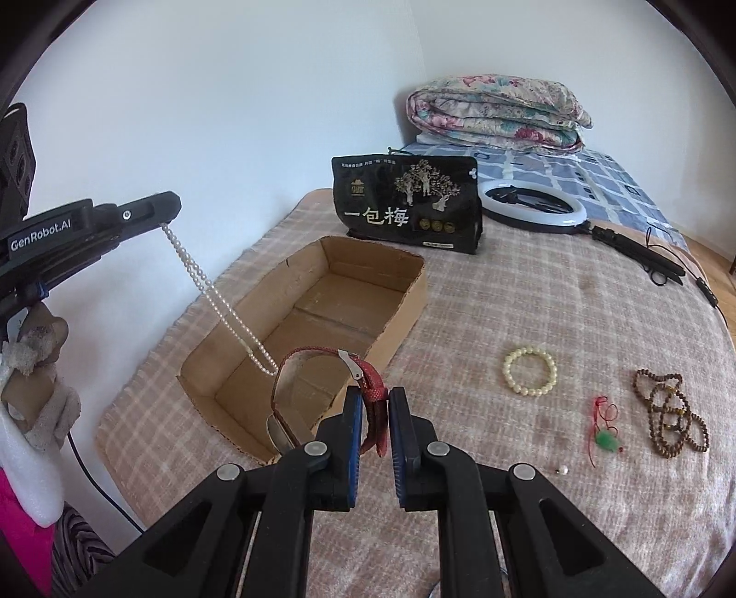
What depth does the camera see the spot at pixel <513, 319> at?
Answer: Approximately 30.1 centimeters
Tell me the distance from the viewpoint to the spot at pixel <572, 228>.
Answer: Approximately 39.5 centimeters
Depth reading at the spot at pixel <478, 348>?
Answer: Approximately 28.3 centimeters
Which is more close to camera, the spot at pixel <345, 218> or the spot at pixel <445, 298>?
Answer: The spot at pixel <445, 298>
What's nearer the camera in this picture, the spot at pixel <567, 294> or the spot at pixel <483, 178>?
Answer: The spot at pixel <567, 294>
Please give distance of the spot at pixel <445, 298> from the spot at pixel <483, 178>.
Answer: Approximately 49.4 centimeters
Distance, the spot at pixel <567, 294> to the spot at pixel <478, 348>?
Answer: Approximately 16.3 centimeters
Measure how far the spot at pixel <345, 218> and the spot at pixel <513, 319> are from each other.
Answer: Approximately 31.5 centimeters
